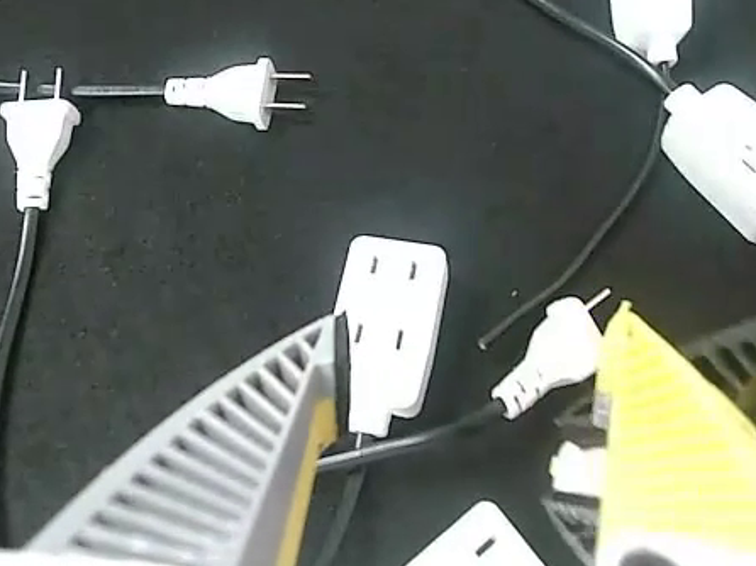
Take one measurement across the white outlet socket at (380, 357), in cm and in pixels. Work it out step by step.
Real span ≈ 5.6 cm
Endpoints: (368, 434), (400, 240)
Apparent span = √((400 - 368)² + (434 - 240)²) = 197 px
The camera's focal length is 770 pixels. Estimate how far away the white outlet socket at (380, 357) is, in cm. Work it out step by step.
Distance from the camera = focal length · real span / apparent span = 770 · 5.6 / 197 = 21.9 cm
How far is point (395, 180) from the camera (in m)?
0.27
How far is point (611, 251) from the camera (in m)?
0.25
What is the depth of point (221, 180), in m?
0.27
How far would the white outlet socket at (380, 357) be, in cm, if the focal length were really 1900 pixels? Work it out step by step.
Distance from the camera = focal length · real span / apparent span = 1900 · 5.6 / 197 = 54.0 cm
